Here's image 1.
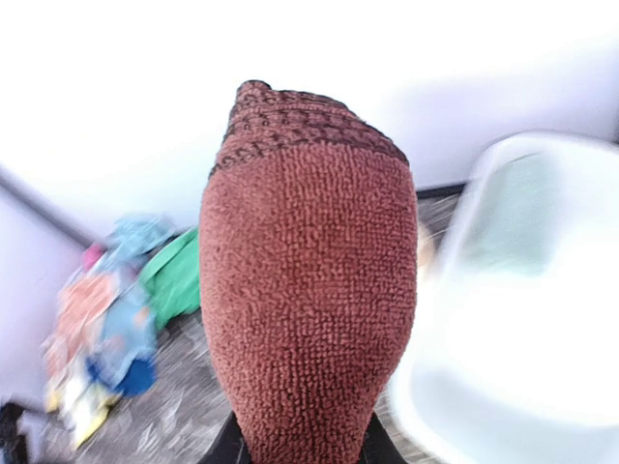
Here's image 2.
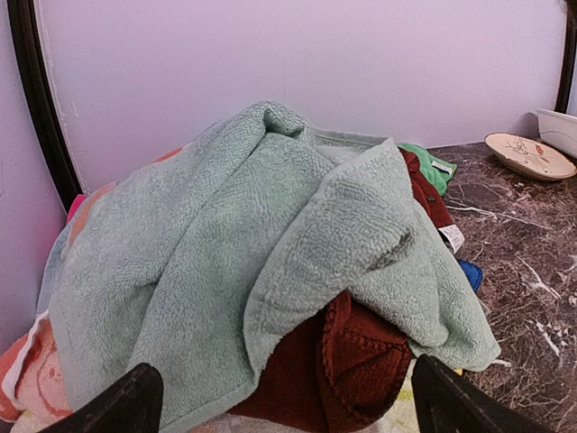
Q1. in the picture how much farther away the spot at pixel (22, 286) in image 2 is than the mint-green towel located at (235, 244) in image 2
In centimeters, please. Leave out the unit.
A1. 11.4

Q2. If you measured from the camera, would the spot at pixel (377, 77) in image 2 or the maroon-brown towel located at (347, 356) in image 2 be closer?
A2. maroon-brown towel located at (347, 356) in image 2

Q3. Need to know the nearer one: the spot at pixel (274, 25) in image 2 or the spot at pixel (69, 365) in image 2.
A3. spot at pixel (69, 365) in image 2

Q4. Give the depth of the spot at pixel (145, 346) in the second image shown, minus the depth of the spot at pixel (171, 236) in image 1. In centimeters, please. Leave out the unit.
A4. -55.7

